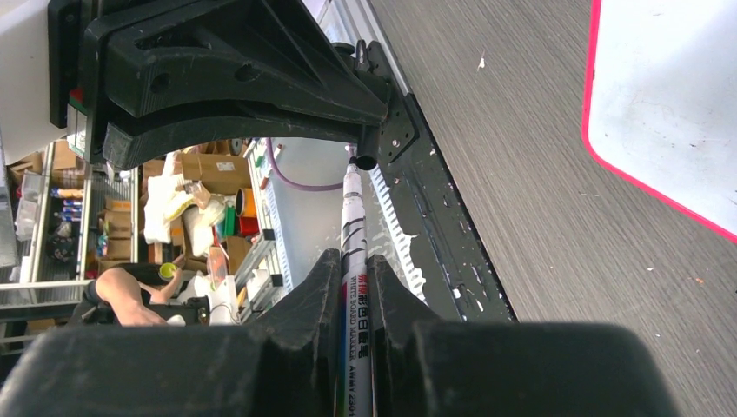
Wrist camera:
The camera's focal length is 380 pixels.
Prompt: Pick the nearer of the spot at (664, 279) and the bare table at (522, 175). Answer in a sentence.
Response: The spot at (664, 279) is the nearer one.

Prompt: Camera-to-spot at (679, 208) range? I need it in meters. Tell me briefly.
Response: 0.254 m from the camera.

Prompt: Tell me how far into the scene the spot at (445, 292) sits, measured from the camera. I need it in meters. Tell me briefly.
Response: Looks like 0.452 m.

